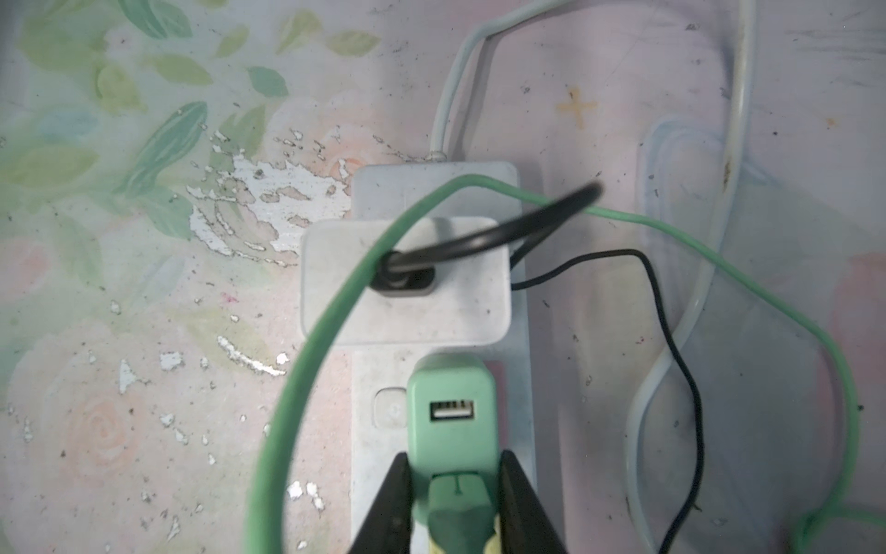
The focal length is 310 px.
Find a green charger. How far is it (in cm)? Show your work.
Pixel: (450, 389)
Edge pixels: (408, 454), (499, 452)
Apparent size = √((499 − 408)² + (454 − 452)²) = 91 px
True size ≈ 2.5 cm
Depth = focal length × true size ÷ apparent size = 310 × 2.5 ÷ 91 = 8.5 cm
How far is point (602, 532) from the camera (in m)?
0.155
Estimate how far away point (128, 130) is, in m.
0.178
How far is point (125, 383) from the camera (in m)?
0.163
